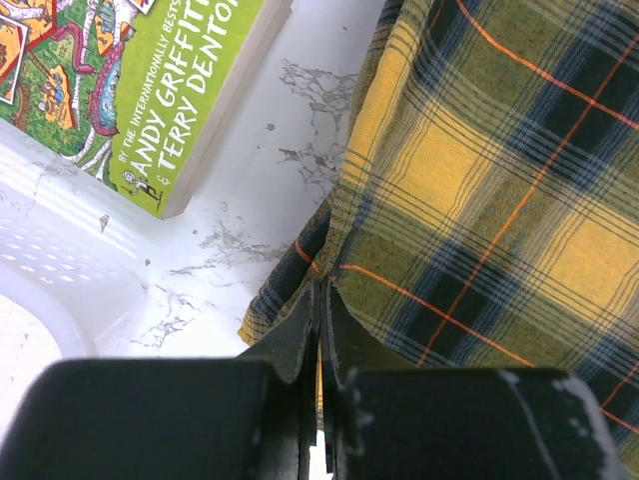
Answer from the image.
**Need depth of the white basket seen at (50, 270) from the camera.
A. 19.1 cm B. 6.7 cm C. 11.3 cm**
A

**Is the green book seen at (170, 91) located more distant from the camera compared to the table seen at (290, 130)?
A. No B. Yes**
A

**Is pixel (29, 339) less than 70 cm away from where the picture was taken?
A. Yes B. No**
A

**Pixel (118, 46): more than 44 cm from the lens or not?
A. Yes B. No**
B

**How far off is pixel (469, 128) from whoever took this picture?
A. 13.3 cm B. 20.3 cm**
B

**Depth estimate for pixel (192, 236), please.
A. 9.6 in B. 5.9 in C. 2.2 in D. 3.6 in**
A

